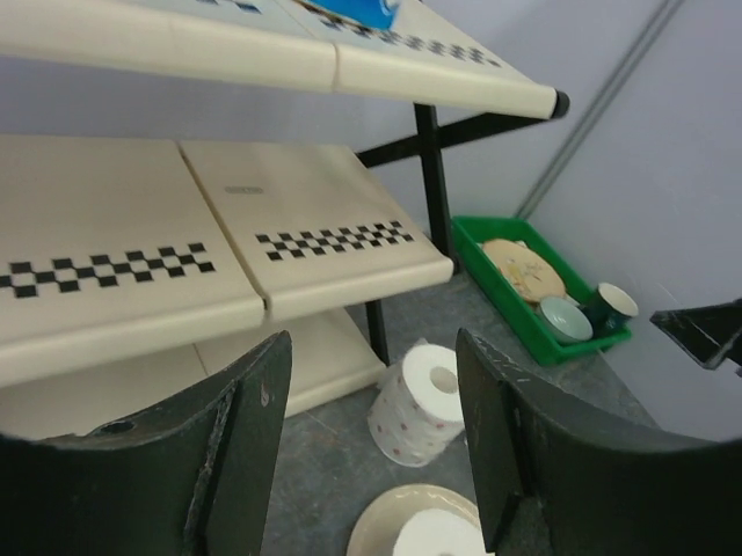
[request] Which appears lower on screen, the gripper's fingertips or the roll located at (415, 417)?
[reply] The roll located at (415, 417)
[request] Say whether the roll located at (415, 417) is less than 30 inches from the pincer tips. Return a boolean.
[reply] True
